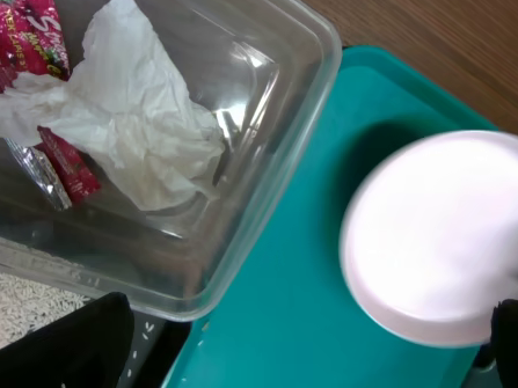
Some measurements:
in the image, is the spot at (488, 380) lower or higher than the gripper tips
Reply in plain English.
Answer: In the image, the spot at (488, 380) appears lower than the gripper tips.
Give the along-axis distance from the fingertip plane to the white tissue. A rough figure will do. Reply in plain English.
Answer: Roughly 0.16 m.
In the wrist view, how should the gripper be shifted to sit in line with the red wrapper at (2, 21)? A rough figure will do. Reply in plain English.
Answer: 0.18 m to the left and 0.06 m up, roughly.
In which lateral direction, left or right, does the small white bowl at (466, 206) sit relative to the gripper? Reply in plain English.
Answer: Right, judging by the image.
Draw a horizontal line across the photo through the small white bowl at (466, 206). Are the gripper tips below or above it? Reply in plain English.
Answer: The gripper tips appear below the small white bowl at (466, 206) in the photo.
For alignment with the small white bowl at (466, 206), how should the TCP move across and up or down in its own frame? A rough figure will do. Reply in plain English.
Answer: The sideways and vertical offset from the gripper's axis to the small white bowl at (466, 206) is 0.12 m to the right and 0.08 m down.
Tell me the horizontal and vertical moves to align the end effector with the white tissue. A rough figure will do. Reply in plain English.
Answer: Approximately 0.12 m to the left and 0.01 m up.
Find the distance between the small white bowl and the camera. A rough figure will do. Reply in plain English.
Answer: 0.31 m from the camera.
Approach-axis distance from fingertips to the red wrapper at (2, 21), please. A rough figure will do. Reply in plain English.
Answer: Something like 0.17 m.
